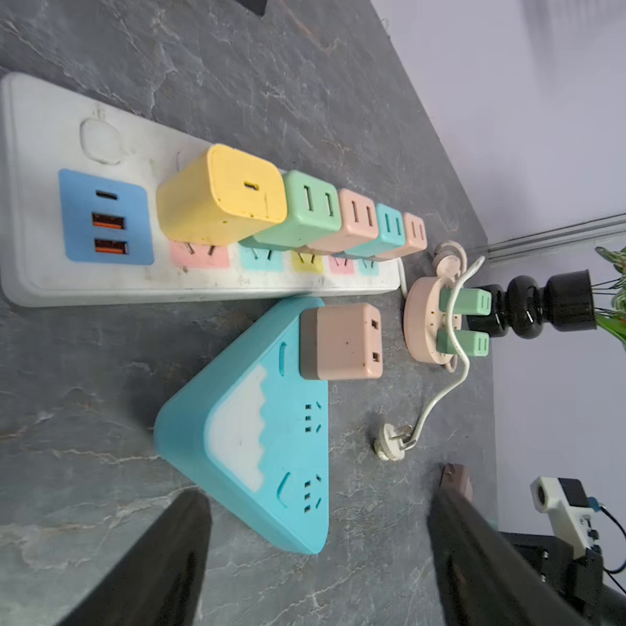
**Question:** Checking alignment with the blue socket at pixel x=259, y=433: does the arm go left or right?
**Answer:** left

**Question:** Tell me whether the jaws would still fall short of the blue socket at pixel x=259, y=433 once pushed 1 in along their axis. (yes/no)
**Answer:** yes

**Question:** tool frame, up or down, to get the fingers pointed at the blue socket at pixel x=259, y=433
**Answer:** down

